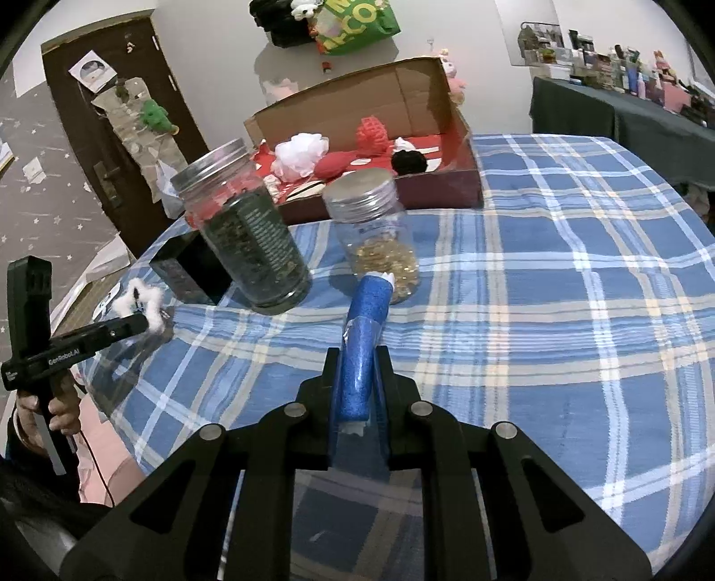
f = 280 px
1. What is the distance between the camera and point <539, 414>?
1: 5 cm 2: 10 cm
2: 10 cm
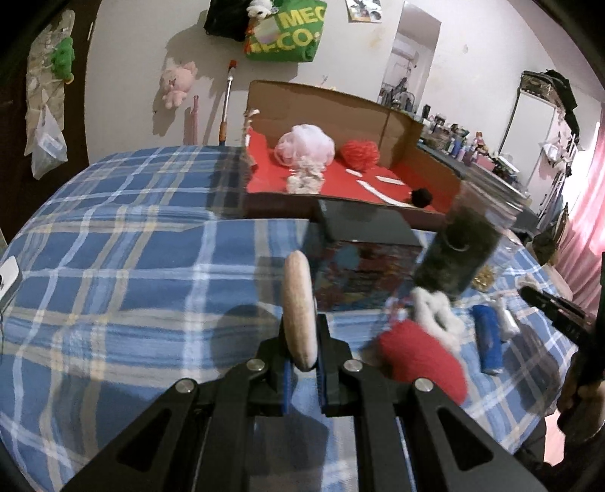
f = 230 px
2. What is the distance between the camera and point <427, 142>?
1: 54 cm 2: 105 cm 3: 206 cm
2: 105 cm
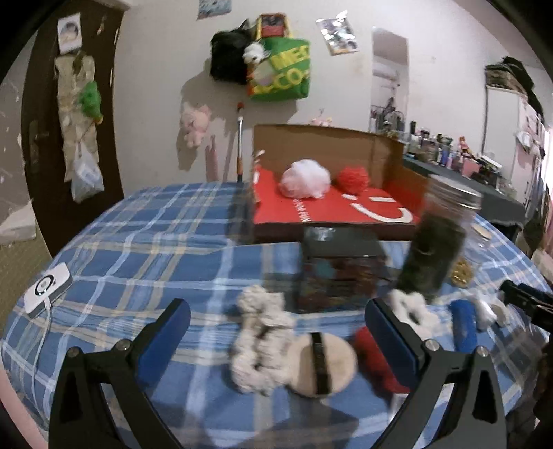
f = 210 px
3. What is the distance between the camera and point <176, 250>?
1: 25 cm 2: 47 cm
1: 25 cm
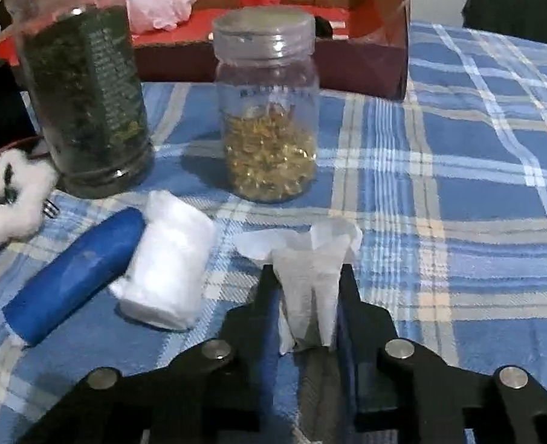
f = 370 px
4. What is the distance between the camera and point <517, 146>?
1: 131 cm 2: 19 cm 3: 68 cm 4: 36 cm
2: 19 cm
